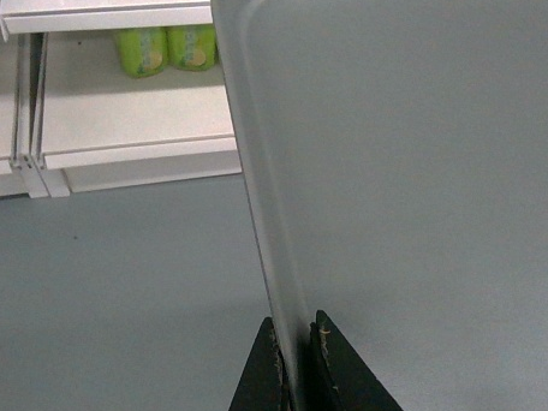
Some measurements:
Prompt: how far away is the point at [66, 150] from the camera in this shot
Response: 36.3 inches.

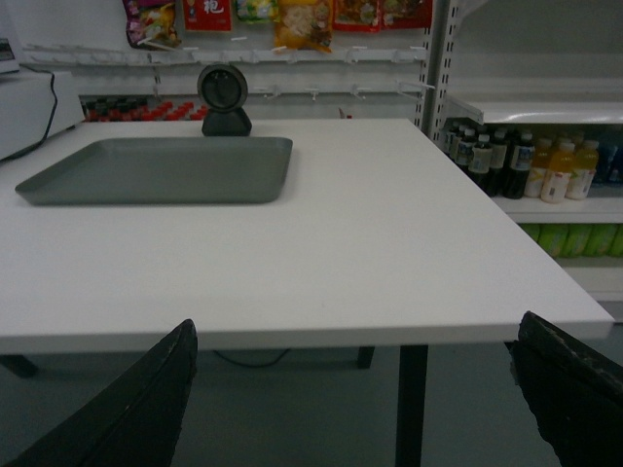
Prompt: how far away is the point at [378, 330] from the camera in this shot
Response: 12.1 inches.

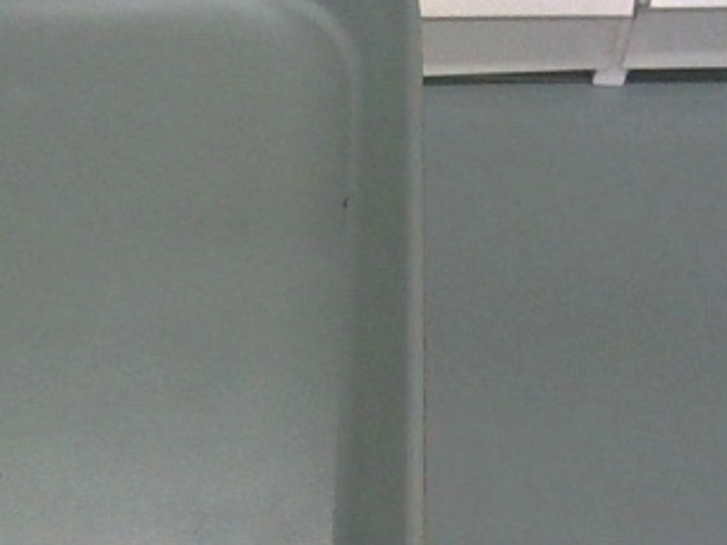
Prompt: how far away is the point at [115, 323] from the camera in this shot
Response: 4.8 inches.

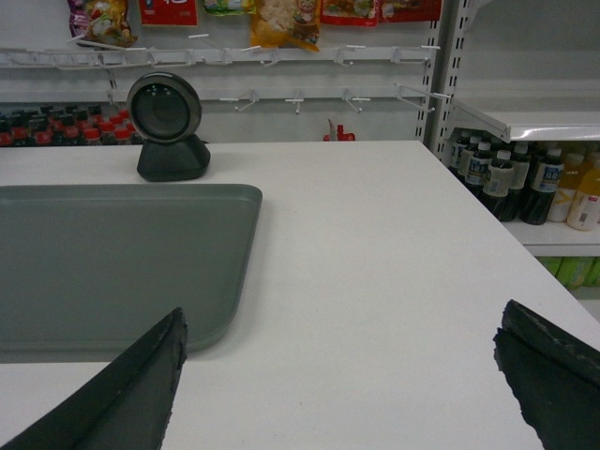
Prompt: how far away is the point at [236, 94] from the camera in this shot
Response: 43.3 inches.

